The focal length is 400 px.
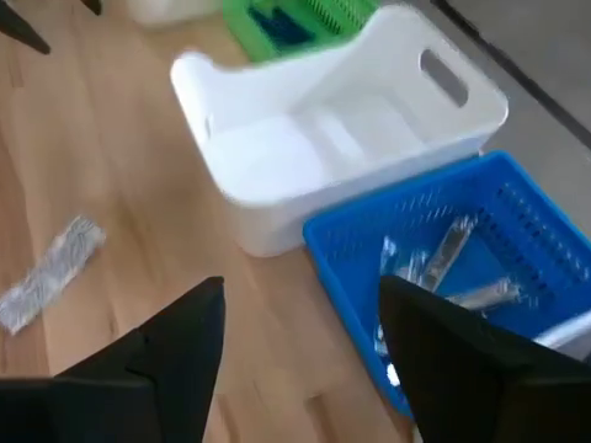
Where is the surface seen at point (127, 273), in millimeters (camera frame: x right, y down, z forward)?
(-116, 36, 268)

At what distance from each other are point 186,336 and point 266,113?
294 mm

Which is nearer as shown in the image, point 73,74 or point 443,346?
point 443,346

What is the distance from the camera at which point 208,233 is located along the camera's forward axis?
11.39 inches

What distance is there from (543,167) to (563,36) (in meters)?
0.865

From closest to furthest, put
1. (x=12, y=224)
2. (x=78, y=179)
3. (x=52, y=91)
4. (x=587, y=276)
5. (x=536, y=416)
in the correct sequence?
(x=536, y=416) → (x=587, y=276) → (x=12, y=224) → (x=78, y=179) → (x=52, y=91)

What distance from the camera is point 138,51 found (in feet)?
1.272

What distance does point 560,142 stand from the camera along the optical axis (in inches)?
61.78

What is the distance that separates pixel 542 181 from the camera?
1.463m

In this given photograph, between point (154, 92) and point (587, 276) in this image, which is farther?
point (154, 92)

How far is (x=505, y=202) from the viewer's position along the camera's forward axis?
0.277 m

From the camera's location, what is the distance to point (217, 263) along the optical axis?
0.278 meters

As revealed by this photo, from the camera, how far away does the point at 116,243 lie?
27.9cm

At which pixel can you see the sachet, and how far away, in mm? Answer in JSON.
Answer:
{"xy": [47, 273], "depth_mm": 261}

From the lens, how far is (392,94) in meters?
0.359

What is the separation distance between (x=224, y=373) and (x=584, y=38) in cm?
237.4

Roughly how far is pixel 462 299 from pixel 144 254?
0.218 m

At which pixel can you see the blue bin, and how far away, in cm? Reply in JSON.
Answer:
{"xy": [534, 234], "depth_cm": 26.6}

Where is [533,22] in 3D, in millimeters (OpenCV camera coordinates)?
(1137, -954, 1968)
